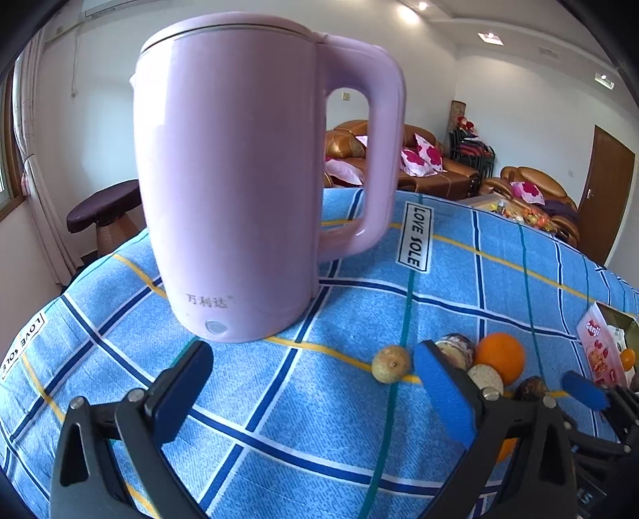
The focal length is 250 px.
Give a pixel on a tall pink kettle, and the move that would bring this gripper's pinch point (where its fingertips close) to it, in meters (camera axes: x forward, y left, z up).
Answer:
(227, 179), offset (-0.021, 0.042, 0.081)

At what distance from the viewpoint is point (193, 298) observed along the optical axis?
0.486 ft

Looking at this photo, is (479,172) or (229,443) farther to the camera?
(479,172)

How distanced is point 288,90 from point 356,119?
2679 mm

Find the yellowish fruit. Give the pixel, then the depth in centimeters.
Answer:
(390,363), 14.3 centimeters

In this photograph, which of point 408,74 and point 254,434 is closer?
point 254,434

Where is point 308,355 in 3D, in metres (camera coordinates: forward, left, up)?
(0.166, 0.003, -0.058)

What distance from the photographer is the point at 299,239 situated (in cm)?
16.1

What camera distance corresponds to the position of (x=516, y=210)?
4.677 ft

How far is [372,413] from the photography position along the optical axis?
13.1cm

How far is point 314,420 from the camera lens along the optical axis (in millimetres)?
127

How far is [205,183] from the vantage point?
0.353ft

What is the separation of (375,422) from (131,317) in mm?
209

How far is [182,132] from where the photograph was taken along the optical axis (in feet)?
0.295

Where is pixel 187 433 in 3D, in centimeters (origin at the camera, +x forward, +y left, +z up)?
(11.2, 7.7, -9.9)

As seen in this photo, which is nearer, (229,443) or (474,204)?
(229,443)

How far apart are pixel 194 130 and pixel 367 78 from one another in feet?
0.344

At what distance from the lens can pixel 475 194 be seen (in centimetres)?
263.2

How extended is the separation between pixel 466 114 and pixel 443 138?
2.289 ft
